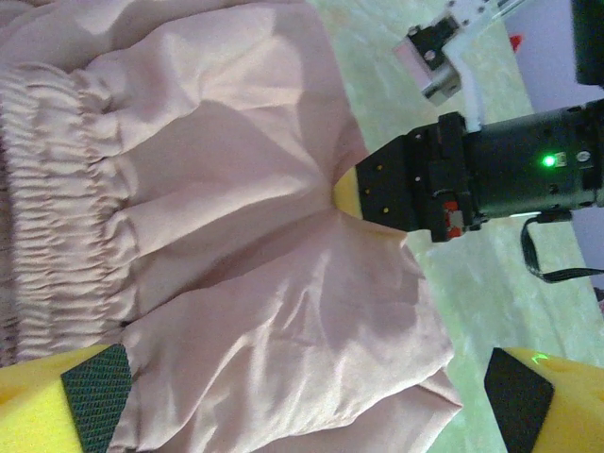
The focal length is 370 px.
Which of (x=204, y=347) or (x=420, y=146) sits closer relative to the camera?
(x=204, y=347)

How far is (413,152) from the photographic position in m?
0.23

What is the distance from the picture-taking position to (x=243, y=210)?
8.15 inches

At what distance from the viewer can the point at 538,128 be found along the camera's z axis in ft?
0.62

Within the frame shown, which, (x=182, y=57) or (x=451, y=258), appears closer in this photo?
(x=182, y=57)

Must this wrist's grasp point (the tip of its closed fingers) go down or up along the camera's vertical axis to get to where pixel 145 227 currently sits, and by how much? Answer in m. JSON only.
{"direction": "up", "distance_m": 0.029}

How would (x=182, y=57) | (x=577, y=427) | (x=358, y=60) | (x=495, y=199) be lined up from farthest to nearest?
(x=358, y=60), (x=495, y=199), (x=182, y=57), (x=577, y=427)

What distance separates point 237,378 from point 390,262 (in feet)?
0.42

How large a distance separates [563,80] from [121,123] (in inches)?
29.53

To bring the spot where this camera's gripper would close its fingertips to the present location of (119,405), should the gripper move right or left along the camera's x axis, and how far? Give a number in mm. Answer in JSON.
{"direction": "left", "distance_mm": 49}

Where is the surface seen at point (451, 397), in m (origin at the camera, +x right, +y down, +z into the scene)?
(0.098, 0.113, 0.241)

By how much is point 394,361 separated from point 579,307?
45.7 centimetres

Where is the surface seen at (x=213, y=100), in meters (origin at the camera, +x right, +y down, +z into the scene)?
(-0.050, -0.071, 0.210)

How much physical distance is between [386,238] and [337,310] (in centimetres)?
7.5

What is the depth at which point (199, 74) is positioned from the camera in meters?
0.19

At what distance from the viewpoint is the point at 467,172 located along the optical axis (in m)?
0.20

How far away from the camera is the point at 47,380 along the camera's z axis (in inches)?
2.82

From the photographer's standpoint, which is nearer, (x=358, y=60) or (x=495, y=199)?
(x=495, y=199)

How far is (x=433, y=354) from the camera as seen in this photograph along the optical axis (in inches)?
8.91

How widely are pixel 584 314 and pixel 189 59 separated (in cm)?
59.6

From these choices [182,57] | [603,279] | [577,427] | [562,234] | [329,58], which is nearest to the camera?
[577,427]

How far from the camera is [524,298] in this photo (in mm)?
420

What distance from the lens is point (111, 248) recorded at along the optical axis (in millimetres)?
157

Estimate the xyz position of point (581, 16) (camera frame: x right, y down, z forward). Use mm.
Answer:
(125, -94, 165)

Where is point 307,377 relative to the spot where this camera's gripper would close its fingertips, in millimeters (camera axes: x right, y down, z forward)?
(1, 40, 74)

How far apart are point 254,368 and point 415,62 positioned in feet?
0.62

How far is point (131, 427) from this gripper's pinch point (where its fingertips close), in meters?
0.09
